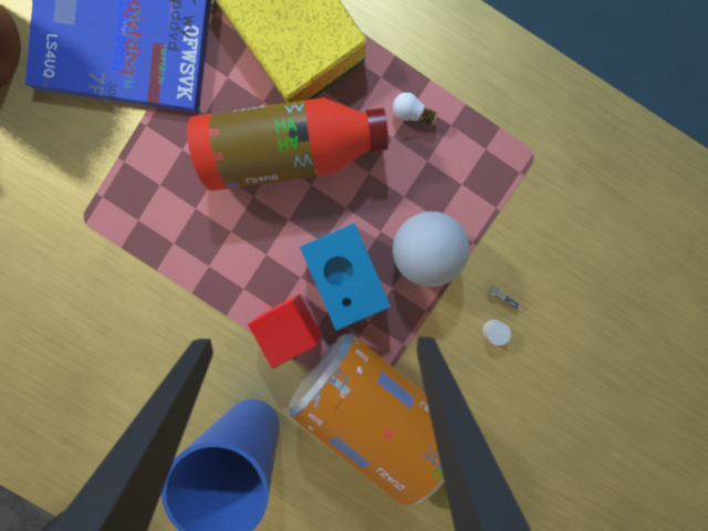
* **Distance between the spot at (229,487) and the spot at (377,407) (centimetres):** 13.3
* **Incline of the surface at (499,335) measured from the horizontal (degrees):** 0
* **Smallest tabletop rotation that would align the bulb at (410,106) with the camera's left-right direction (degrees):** 22
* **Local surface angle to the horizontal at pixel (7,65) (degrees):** 90
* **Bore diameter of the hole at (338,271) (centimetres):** 2.2
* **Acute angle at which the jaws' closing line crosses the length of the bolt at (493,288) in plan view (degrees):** 33
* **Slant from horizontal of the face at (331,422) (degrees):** 16
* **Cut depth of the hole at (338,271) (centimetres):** 1.1
